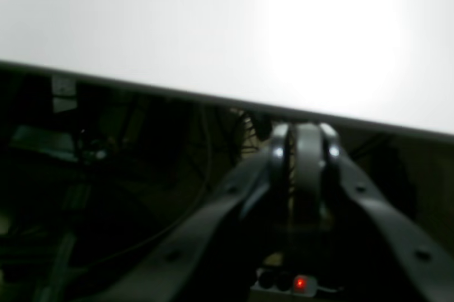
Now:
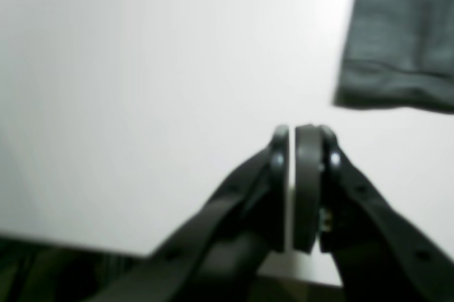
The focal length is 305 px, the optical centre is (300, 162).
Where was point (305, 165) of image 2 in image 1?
moved
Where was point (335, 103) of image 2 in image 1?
out of view
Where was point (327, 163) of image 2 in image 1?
on the gripper
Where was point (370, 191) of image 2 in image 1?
on the gripper
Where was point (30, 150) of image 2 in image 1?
out of view
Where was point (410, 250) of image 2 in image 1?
on the gripper
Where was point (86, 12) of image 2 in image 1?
out of view
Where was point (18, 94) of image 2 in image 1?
out of view
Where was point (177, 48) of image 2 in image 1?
out of view
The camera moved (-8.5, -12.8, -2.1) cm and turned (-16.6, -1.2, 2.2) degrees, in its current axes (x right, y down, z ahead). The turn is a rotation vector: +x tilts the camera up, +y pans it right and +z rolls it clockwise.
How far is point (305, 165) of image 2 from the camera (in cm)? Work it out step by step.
Match in image 1: it moved, so can't triangulate
Depth by eye: about 9.6 cm
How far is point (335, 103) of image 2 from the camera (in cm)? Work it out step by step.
Match in image 1: out of view, so can't triangulate
Depth by eye: about 13.9 cm
